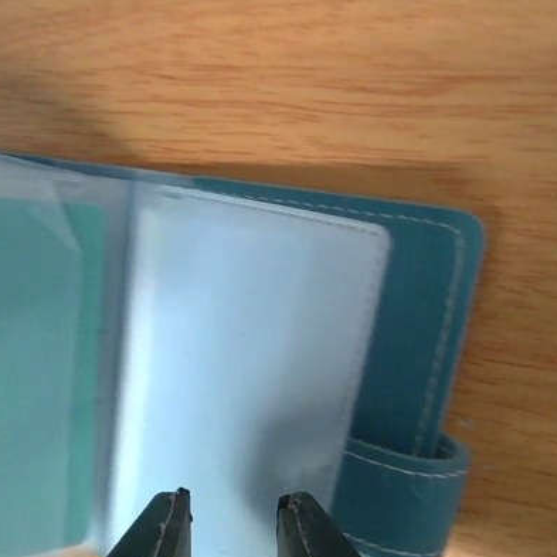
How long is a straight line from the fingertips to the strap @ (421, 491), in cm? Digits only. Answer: 3.2
